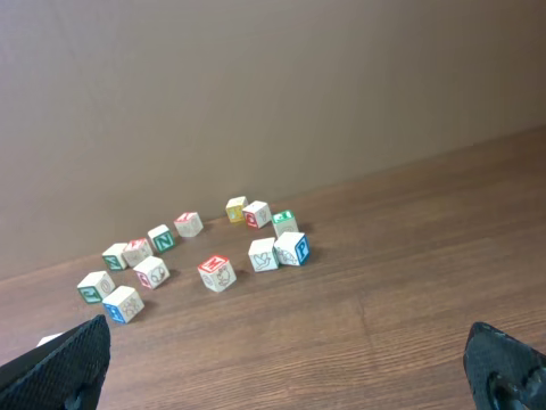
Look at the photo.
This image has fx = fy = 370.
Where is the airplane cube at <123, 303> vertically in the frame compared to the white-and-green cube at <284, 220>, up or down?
down

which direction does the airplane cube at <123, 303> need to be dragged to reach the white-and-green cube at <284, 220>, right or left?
right

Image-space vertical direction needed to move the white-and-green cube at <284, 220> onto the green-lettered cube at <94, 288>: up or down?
down

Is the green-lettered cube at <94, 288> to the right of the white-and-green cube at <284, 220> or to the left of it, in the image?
left

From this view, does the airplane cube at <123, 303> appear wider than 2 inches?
No.

